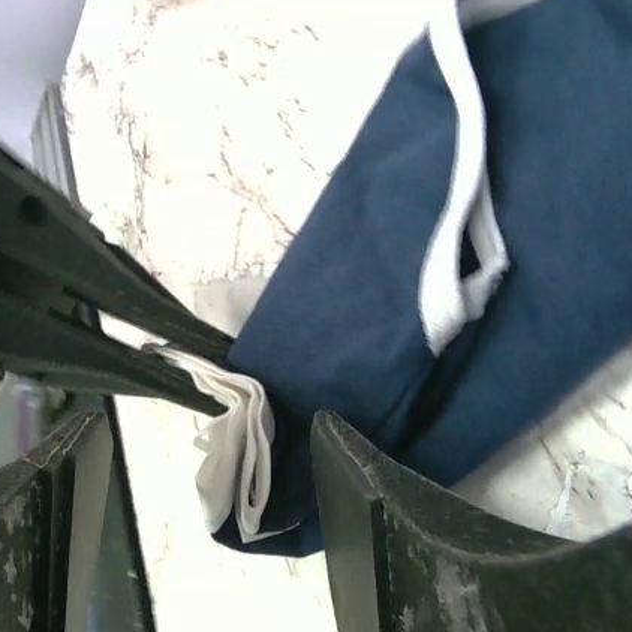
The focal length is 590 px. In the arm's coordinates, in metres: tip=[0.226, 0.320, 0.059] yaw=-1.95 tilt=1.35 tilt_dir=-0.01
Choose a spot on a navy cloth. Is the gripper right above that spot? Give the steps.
Navy cloth: pixel (593, 74)
Spot straight below the gripper: (251, 428)
Offset right in the picture ~ 0.084 m
Offset up in the picture ~ 0.062 m
Picture right, in the arm's axes = (cos(yaw), sin(yaw)) = (cos(-1.95), sin(-1.95)) = (-0.370, -0.929)
Picture up, in the arm's axes = (-sin(yaw), cos(yaw)) = (0.929, -0.370)
Move = offset right * picture right + offset up * picture up = 0.084 * (-0.370, -0.929) + 0.062 * (0.929, -0.370) = (0.027, -0.101) m
New position = tip + move = (0.226, 0.320) + (0.027, -0.101) = (0.253, 0.219) m
Length of the move = sqrt(0.027**2 + (-0.101)**2) = 0.105 m
Lined up (within 0.02 m)? 0.105 >= 0.02, so no
